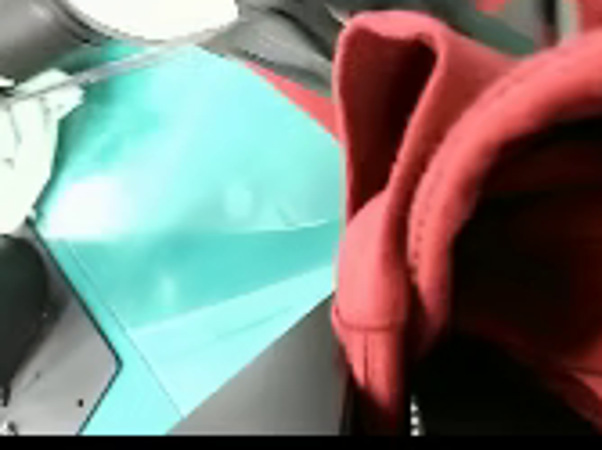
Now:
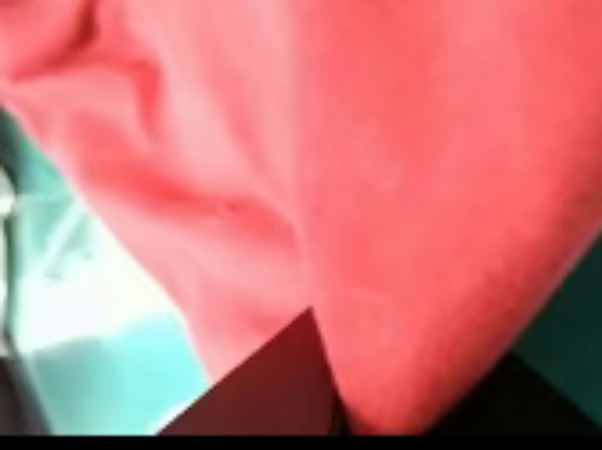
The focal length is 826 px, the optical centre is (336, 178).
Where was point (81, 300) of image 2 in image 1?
[142, 196]
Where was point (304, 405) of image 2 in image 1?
on the gripper
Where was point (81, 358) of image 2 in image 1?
[129, 242]
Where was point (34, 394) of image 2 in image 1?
[56, 278]
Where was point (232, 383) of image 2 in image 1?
on the gripper
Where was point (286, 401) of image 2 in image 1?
on the gripper
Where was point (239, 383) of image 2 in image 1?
on the gripper
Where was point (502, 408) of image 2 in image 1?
on the gripper
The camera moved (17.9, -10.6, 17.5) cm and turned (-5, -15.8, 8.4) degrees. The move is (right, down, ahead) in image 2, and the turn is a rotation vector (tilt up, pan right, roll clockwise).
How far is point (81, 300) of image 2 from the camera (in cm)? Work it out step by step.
Match in image 1: (142, 196)
Lens distortion: small
Corrected for the turn = (142, 196) rotated by (5, 15.8, -8.4) degrees = (372, 135)
Shift in x = 372 - 81 = 291 px
Pixels from centre = 372 - 336 = 36 px
Depth = (focal length * move right - pixels from centre * move ahead) / shift = (826 * 17.9 - 36 * 17.5) / 291 = (14785.4 - 630) / 291 = 14155.4 / 291 = 48.6 cm
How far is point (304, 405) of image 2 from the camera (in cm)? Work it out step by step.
Match in image 1: it moves with the camera, so can't triangulate
Depth ≈ 11.3 cm
